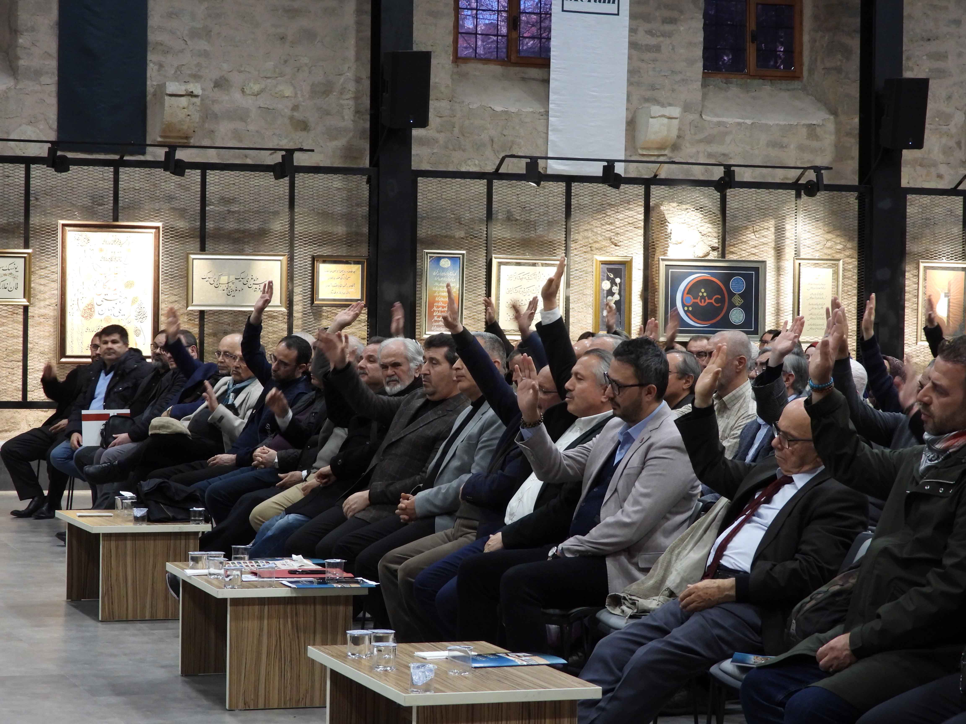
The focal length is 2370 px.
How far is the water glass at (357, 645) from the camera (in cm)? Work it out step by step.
Endpoints: (359, 629), (359, 658)
Real size ~ 8.2 cm
Size in the image = 658 - 629 = 29 px
Distance from the camera = focal length * real size / size in the image = 2370 * 8.2 / 29 = 670.1 cm
